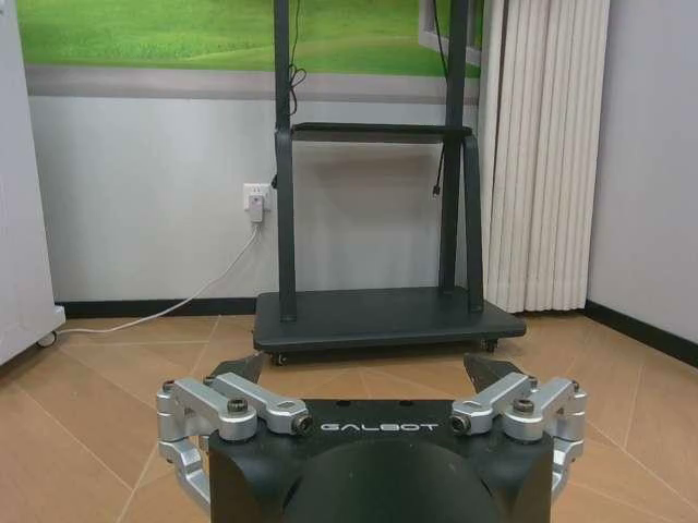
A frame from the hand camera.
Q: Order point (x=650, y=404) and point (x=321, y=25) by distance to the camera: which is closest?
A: point (x=650, y=404)
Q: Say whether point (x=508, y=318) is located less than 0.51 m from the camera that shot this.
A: no
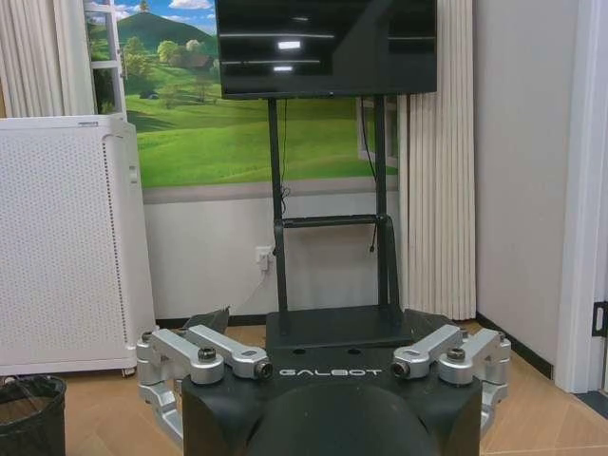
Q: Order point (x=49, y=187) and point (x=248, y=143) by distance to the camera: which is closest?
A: point (x=49, y=187)
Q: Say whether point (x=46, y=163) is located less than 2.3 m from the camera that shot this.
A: yes
